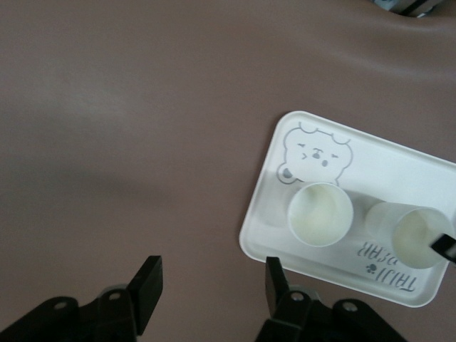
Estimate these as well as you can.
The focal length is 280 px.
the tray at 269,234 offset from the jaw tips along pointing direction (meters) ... 0.235
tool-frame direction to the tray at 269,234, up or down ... down
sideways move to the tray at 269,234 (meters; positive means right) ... 0.067
